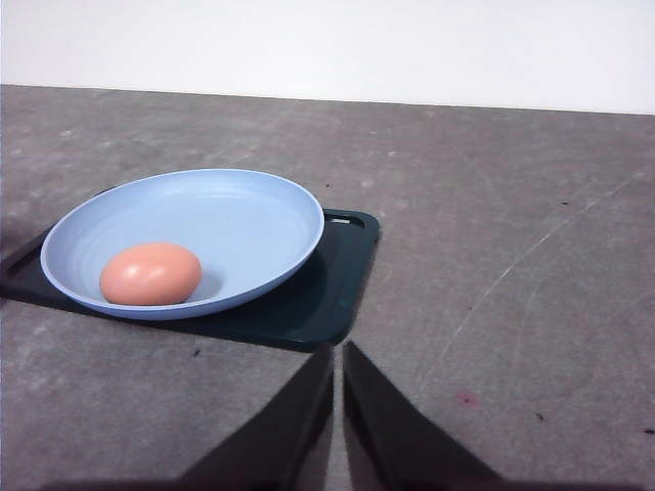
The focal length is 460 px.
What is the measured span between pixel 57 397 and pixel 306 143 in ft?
1.297

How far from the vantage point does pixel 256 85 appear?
2.394ft

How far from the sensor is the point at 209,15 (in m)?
0.688

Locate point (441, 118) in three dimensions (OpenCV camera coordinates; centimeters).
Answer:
(14.6, -17.6, 64.5)

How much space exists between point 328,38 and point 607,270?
0.503 meters

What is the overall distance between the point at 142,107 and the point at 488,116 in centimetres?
50.4

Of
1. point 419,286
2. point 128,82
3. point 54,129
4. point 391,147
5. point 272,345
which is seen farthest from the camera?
point 128,82

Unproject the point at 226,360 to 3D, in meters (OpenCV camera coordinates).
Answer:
(-0.066, 0.070, 0.277)

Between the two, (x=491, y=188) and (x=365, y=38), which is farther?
(x=365, y=38)

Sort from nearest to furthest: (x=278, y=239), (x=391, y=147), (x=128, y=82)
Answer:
(x=278, y=239), (x=391, y=147), (x=128, y=82)

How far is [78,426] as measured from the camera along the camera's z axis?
24.0 cm

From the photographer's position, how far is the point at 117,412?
9.71 inches

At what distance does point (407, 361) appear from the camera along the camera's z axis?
27.5 centimetres

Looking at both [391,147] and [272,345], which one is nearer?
[272,345]

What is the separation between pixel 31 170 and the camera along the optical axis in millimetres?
509

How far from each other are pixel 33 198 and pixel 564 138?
595 mm

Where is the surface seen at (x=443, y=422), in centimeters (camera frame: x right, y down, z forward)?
(5.5, 9.2, 24.0)

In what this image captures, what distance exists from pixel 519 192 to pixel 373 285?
0.210 m

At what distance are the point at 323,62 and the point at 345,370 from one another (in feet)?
2.159

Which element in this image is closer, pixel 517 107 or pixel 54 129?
pixel 54 129

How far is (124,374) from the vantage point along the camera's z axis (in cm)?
26.9

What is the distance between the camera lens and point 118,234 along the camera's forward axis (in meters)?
0.373

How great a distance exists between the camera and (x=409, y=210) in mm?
427
